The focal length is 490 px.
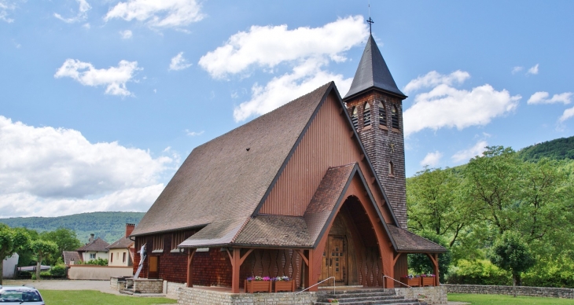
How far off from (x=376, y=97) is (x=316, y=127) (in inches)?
336

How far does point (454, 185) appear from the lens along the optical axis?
41156 millimetres

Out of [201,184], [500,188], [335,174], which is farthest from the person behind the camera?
[500,188]

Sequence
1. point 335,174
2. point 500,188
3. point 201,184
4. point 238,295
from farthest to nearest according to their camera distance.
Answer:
point 500,188 > point 201,184 > point 335,174 > point 238,295

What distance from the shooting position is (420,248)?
21781mm

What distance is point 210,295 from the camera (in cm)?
1770

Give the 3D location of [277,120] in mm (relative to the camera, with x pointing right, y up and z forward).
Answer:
(-476, 1675, 25656)

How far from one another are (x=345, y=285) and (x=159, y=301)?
842 centimetres

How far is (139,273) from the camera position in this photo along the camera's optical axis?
96.3ft

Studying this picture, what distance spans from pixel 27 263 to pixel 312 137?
6741 centimetres

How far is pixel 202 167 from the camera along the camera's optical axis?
3105cm

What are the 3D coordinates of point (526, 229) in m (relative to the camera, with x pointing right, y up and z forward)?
(16.26, -5.21, 33.12)

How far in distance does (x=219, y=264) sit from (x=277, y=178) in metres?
4.38

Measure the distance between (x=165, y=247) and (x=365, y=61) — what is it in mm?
17251

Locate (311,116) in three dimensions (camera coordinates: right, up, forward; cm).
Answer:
(113, 163, 2225)

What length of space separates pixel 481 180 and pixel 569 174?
1672 centimetres

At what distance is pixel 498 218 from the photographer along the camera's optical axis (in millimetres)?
34719

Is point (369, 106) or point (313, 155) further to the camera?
point (369, 106)

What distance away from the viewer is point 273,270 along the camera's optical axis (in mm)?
19547

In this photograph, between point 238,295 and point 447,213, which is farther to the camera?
point 447,213

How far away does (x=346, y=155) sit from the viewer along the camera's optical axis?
78.5 ft

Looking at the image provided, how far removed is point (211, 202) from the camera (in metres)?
23.9
